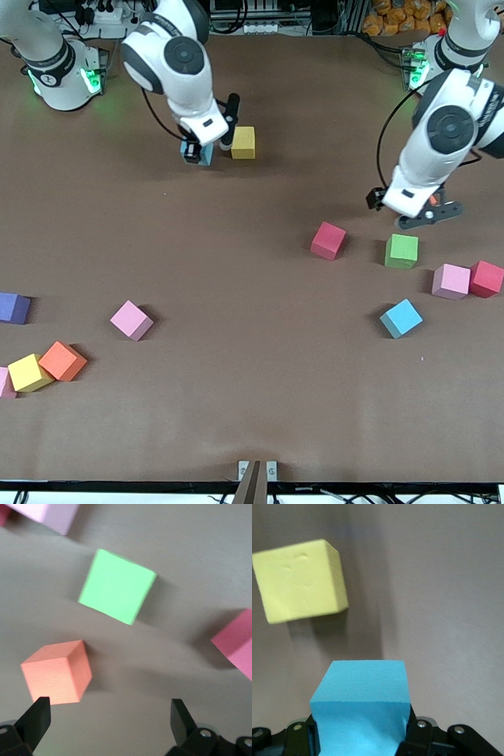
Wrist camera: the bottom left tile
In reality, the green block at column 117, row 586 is six centimetres wide.
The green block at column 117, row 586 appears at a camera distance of twenty-one centimetres.
